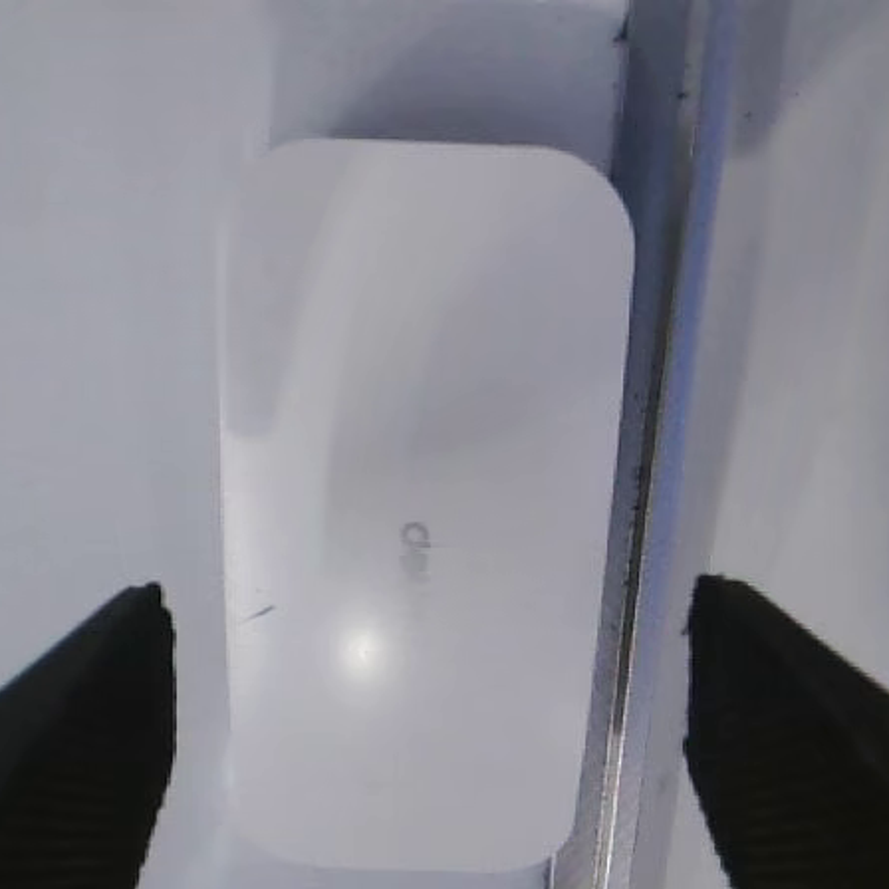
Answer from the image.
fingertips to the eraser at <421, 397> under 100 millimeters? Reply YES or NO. YES
